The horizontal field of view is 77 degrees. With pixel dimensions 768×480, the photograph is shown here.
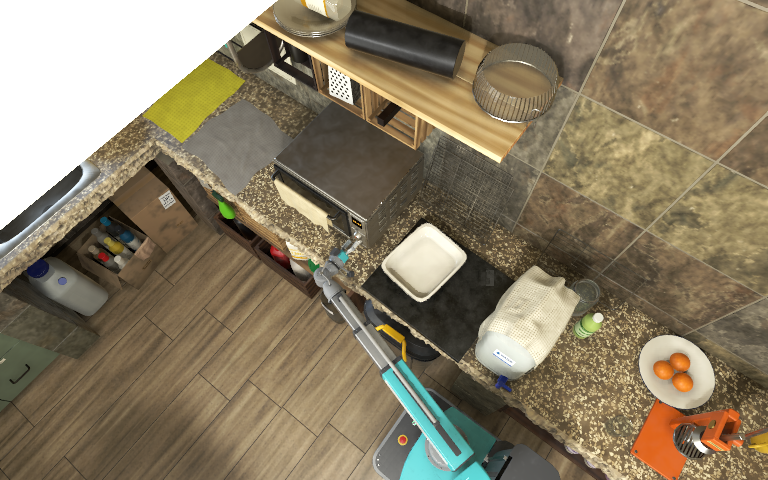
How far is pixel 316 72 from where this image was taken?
178.2 cm

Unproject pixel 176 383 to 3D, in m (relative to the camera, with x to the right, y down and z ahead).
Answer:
(-1.193, 0.825, 2.764)

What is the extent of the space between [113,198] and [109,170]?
500mm

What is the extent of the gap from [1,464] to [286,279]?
70.79 inches

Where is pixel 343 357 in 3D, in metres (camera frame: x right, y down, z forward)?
(-0.236, 0.686, 2.806)

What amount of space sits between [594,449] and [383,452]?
1004 millimetres

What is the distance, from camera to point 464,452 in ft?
5.245

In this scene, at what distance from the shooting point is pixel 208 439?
103.58 inches

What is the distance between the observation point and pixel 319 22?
142.8 cm

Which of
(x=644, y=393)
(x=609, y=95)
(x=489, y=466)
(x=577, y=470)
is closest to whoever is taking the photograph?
(x=609, y=95)

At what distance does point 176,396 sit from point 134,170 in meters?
1.283

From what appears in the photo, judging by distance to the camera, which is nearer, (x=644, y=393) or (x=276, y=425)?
(x=644, y=393)

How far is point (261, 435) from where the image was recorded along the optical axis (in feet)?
8.639

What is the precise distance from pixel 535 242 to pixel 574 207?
0.366 m

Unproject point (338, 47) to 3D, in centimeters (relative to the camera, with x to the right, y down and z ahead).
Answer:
(-13.3, -56.3, 140.5)

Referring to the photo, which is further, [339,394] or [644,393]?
[339,394]

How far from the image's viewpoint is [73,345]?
2.742 metres

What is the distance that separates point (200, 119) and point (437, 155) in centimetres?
125.5

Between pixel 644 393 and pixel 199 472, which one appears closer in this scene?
pixel 644 393

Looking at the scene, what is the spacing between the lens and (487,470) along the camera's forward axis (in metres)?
1.648

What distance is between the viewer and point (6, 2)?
0.109 meters

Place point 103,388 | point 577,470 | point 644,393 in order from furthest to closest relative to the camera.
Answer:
point 103,388
point 577,470
point 644,393

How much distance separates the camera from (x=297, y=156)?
77.95 inches
